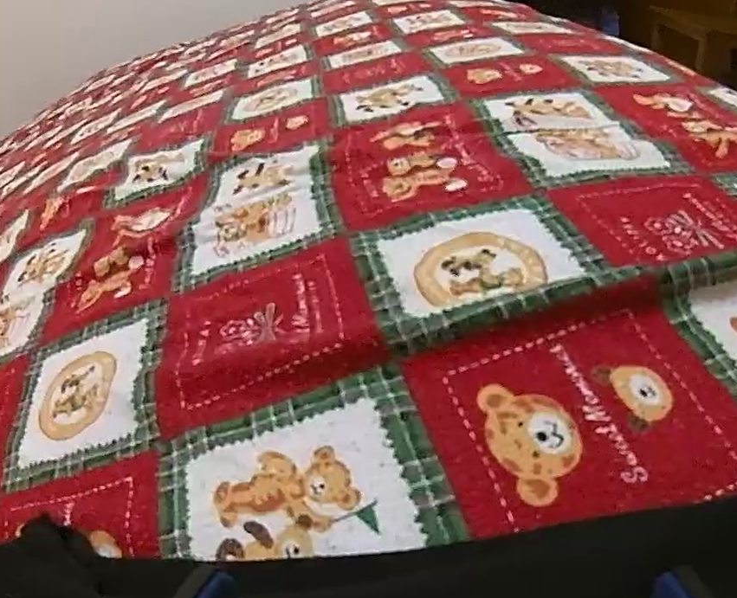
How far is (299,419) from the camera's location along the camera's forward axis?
7.10 inches

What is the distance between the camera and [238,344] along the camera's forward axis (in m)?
0.22

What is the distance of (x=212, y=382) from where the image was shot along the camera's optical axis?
0.666 ft

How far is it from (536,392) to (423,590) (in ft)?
0.26

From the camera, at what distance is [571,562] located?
0.10 meters

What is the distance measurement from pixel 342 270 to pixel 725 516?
18.1cm

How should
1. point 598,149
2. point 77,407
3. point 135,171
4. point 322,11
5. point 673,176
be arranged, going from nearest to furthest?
point 77,407
point 673,176
point 598,149
point 135,171
point 322,11

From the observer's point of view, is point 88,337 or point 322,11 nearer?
point 88,337

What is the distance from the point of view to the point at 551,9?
11.216 ft

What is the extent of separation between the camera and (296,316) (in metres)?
0.22

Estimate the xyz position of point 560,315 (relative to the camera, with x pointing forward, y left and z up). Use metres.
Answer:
(0.178, -0.067, -0.004)

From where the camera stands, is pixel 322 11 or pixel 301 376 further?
pixel 322 11

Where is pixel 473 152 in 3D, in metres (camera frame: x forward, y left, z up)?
(0.299, -0.058, 0.087)

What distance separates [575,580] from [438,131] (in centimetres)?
28.9

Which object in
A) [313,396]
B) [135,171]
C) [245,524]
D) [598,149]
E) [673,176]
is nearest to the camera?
[245,524]

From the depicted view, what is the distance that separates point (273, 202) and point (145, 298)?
0.09 meters

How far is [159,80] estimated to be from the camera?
0.82m

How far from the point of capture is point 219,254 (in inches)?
11.10

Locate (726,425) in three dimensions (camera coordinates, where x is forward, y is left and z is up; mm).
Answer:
(135, -111, -34)

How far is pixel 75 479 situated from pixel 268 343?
100 millimetres

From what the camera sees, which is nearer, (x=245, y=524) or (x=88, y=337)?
(x=245, y=524)

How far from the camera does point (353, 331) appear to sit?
198 mm

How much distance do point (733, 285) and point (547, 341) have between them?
8.0 centimetres
